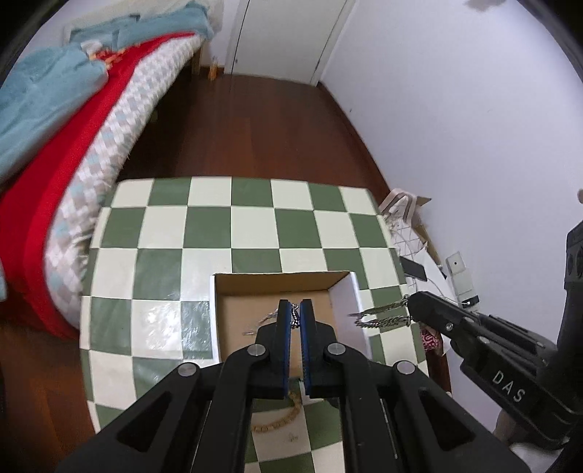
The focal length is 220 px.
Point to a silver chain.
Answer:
(382,315)

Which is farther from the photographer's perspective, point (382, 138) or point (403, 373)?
point (382, 138)

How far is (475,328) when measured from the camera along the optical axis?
91 mm

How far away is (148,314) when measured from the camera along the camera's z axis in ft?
0.785

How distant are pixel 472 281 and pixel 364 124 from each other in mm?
1159

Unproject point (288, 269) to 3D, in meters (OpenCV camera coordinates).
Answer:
(-0.008, 0.034, 0.331)

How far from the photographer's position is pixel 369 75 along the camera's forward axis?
110.9 centimetres

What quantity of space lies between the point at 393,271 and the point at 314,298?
0.177 m

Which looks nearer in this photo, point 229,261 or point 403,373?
point 403,373

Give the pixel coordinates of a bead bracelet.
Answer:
[280,422]

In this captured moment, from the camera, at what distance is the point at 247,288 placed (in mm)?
274

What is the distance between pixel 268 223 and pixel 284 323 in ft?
0.881

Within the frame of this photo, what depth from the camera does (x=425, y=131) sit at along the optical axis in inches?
32.58

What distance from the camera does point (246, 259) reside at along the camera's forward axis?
0.320 metres

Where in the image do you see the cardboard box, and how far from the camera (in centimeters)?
(355, 290), 26.8 centimeters

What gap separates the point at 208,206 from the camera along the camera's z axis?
1.119 feet

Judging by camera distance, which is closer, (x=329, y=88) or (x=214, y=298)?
(x=214, y=298)

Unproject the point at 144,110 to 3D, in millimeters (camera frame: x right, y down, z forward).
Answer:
(-434, -397, 449)

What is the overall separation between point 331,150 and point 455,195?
798 millimetres

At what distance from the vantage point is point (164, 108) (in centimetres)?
106.7
